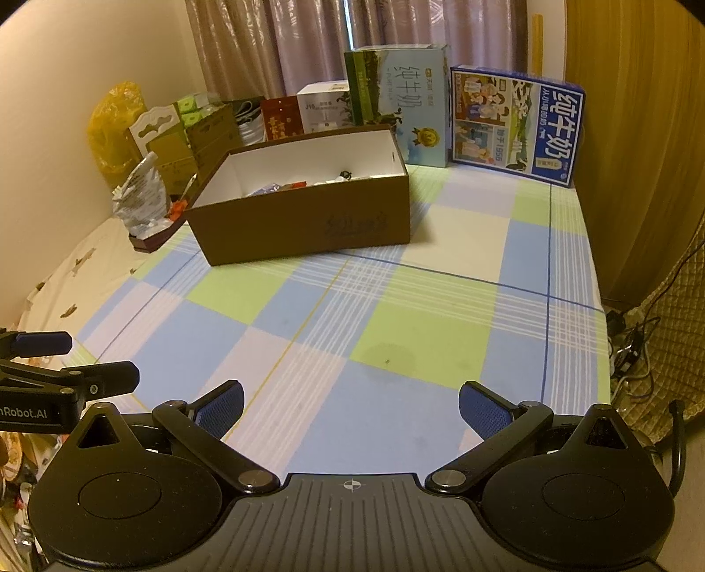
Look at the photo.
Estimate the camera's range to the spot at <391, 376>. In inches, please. Roughly 13.7 in.
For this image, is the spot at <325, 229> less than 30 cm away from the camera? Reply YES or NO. NO
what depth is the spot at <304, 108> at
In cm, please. I'd estimate 65.9 cm.
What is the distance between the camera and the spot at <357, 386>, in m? It's roughly 0.344 m from the lens.
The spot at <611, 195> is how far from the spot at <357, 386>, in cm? ~78.0 cm
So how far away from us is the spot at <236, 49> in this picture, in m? I'd estimate 1.410 m.
